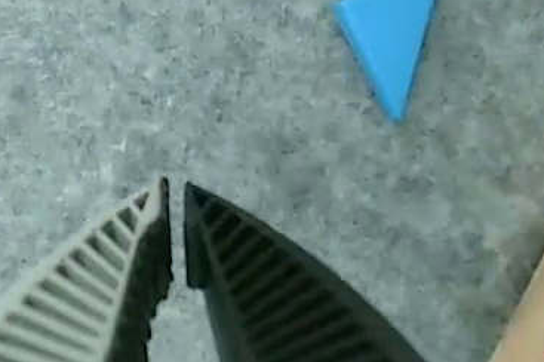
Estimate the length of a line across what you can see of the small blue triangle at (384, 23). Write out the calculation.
Physical size ~ 2.6 cm
Edge pixels: (332, 9), (426, 35)
Size in the image = sqrt((426 - 332)**2 + (35 - 9)**2) = 98 px
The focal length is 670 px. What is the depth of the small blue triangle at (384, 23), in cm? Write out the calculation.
Depth = focal length * physical size / size in the image = 670 * 2.6 / 98 = 17.8 cm
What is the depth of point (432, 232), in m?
0.18
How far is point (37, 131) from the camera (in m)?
0.17
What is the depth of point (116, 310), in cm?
9.3
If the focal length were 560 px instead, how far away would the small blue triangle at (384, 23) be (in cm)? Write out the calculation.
Depth = focal length * physical size / size in the image = 560 * 2.6 / 98 = 14.9 cm
